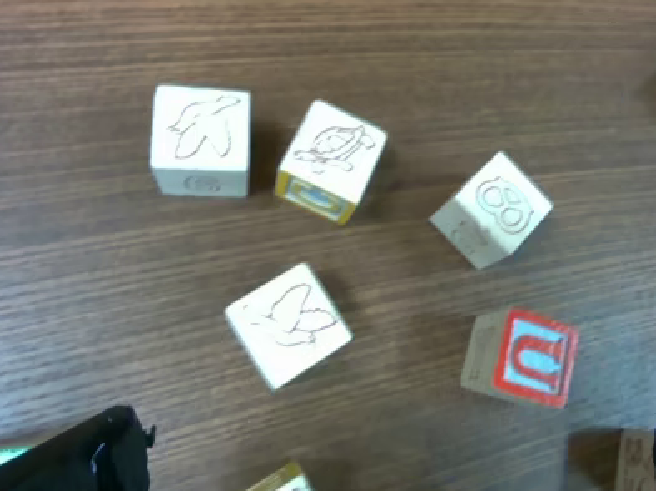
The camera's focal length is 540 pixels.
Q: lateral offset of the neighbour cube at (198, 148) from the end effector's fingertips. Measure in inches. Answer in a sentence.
The lateral shift required before the jaws line up with the neighbour cube at (198, 148) is 2.7 in left.
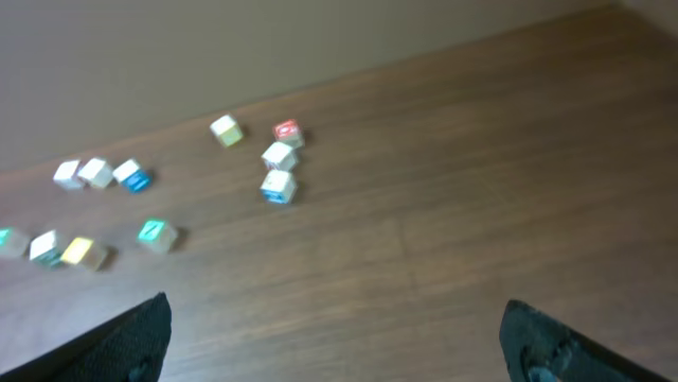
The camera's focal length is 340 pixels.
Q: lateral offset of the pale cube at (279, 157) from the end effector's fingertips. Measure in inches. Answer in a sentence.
The lateral shift required before the jaws line up with the pale cube at (279, 157) is 3.1 in left.
